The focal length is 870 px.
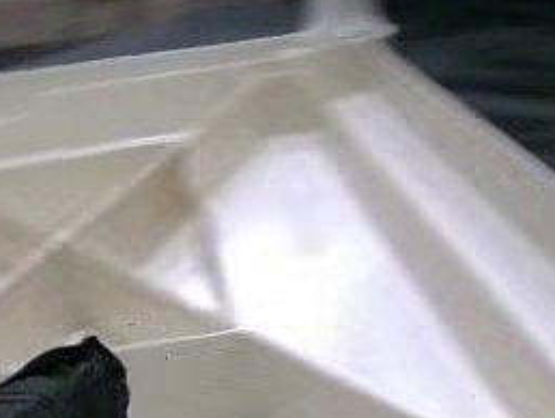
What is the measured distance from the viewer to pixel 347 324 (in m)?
0.270

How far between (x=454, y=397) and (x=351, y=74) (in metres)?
0.242

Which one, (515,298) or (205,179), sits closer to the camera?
(515,298)

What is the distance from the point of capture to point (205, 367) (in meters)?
0.230

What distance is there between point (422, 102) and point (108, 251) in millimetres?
161

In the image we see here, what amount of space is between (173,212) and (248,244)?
0.041m

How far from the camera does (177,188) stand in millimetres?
360

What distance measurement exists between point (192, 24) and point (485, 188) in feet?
1.441

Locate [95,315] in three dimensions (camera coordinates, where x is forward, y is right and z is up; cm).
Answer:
(28.3, -5.8, -3.4)

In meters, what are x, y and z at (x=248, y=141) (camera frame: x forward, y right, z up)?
(0.409, -0.013, 0.031)

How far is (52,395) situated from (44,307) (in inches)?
7.95

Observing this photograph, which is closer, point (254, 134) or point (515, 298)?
point (515, 298)

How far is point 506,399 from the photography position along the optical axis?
22.5cm

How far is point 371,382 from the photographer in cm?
24.1

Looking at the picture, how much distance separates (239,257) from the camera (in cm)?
31.4

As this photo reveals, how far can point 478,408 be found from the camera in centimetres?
22.6

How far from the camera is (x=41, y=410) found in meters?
0.084

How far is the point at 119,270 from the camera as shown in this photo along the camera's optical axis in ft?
0.942

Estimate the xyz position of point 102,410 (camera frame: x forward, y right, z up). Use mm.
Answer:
(97, -20, -22)

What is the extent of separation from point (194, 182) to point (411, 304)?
12.7 centimetres
